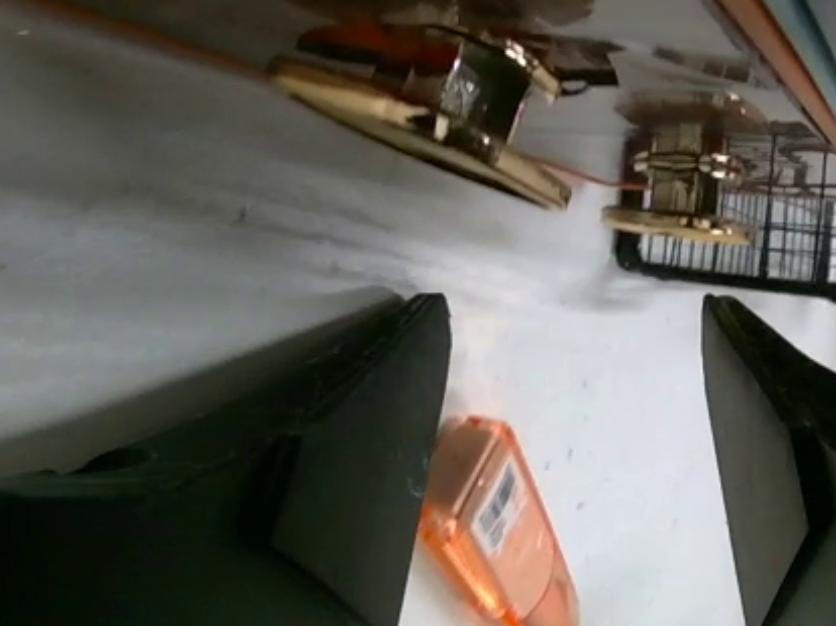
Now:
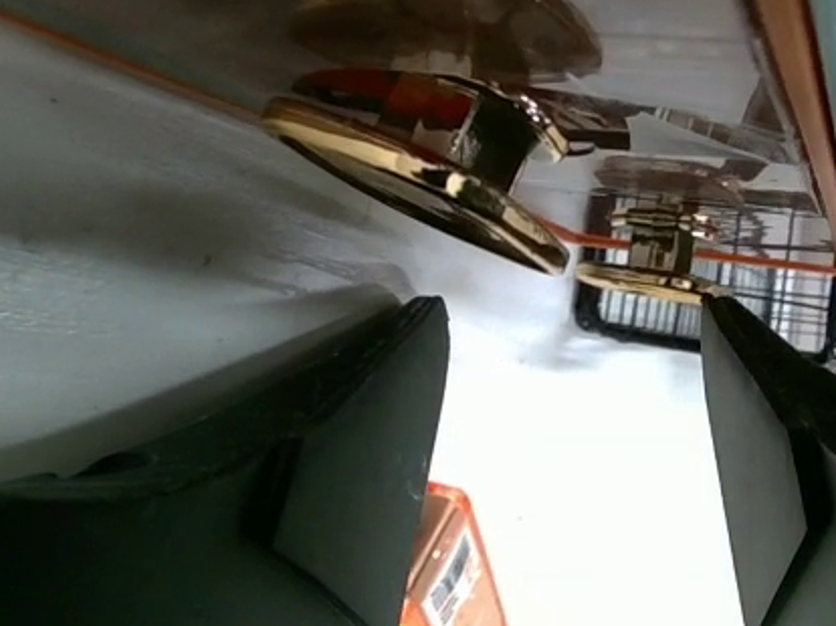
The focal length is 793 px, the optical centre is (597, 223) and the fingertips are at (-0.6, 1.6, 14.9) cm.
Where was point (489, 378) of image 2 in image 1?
[530, 322]
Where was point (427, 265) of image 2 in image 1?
[458, 214]
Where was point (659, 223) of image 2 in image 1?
[678, 165]
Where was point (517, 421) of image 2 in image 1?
[562, 360]
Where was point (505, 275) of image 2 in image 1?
[540, 220]
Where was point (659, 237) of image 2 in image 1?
[681, 179]
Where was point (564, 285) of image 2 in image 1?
[600, 229]
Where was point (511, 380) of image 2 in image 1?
[553, 323]
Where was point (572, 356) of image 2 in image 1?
[615, 296]
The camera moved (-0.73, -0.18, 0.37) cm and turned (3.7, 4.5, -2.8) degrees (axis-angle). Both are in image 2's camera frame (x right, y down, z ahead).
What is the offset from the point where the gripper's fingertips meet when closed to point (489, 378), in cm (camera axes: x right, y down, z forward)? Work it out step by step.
Same point in image 1: (530, 322)
Lens distortion: small
With the camera's turn undone = (530, 322) rotated by (-3.7, -4.5, 2.8) degrees = (460, 371)
Disparity in x = 460 - 489 = -29 px
Pixels from centre = 460 - 597 = -137 px
Depth = (focal length × move right - pixels from centre × move ahead) / disparity = (793 × (-0.73) - (-137) × 0.37) / (-29) = (-578.89 - (-50.69)) / (-29) = -528.2 / (-29) = 18.2 cm
Right of the camera = (x - centre x) × depth / focal length = (489 - 597) × 18.2 / 793 = -2.5 cm
Down from the camera = (y - centre y) × depth / focal length = (378 - 223) × 18.2 / 793 = 3.6 cm
From the fingertips = (right, down, depth) - fingertips = (-2.5, 3.6, 18.2) - (-0.6, 1.6, 14.9) = (-1.9, 2.0, 3.3) cm
Between the fingers? no
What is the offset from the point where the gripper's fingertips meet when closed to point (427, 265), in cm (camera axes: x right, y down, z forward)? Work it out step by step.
Same point in image 1: (458, 214)
Lens distortion: small
With the camera's turn undone = (458, 214) rotated by (-3.7, -4.5, 2.8) degrees = (392, 257)
Disparity in x = 392 - 427 = -35 px
Pixels from centre = 392 - 597 = -205 px
Depth = (focal length × move right - pixels from centre × move ahead) / disparity = (793 × (-0.73) - (-205) × 0.37) / (-35) = (-578.89 - (-75.85)) / (-35) = -503.04 / (-35) = 14.4 cm
Right of the camera = (x - centre x) × depth / focal length = (427 - 597) × 14.4 / 793 = -3.1 cm
Down from the camera = (y - centre y) × depth / focal length = (265 - 223) × 14.4 / 793 = 0.8 cm
From the fingertips = (right, down, depth) - fingertips = (-3.1, 0.8, 14.4) - (-0.6, 1.6, 14.9) = (-2.5, -0.8, -0.5) cm
Between the fingers? maybe
